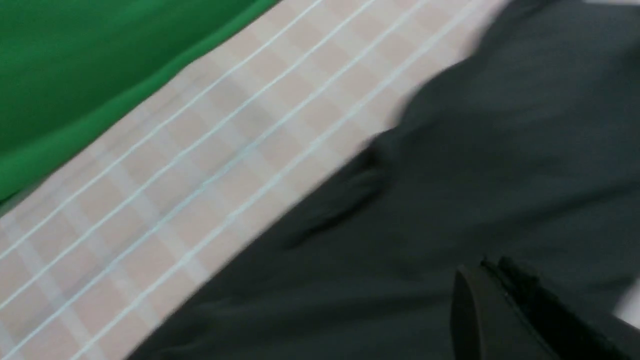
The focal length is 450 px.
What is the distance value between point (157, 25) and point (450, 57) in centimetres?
27.2

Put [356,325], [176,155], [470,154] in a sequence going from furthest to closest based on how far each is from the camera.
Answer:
1. [176,155]
2. [470,154]
3. [356,325]

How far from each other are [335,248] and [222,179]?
0.425 feet

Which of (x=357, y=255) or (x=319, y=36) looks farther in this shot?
(x=319, y=36)

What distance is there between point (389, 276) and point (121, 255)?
8.95 inches

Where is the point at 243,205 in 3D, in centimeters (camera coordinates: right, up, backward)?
(-6.8, -1.8, -39.3)

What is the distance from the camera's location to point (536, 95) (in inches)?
15.49

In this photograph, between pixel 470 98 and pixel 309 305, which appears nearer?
pixel 309 305

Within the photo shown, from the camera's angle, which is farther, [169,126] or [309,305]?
[169,126]

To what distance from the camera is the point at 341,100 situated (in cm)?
42.2

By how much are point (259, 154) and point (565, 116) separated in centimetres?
26.3

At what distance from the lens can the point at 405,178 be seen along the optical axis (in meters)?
0.36

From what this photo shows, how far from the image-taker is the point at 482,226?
1.086ft

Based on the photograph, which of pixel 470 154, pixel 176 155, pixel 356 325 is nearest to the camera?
pixel 356 325

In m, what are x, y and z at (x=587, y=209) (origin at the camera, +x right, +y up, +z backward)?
(0.194, -0.017, -0.330)

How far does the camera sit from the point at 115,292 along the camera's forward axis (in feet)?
1.23

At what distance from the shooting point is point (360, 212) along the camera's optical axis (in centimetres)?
35.0

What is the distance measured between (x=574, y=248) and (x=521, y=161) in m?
0.08

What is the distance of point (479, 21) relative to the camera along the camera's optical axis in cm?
44.7

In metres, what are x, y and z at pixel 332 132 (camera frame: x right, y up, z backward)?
(0.010, 0.048, -0.411)

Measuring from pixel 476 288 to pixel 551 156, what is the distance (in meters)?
0.29

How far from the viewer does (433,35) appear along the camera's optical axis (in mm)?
447

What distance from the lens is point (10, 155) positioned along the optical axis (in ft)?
1.30
